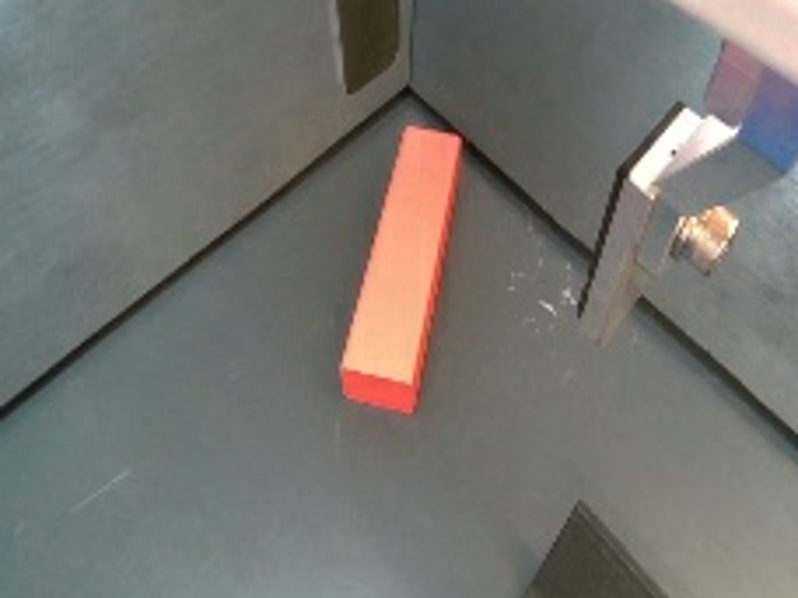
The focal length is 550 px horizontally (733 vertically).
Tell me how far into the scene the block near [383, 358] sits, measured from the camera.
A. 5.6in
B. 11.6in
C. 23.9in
B

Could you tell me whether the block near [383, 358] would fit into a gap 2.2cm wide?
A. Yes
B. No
B

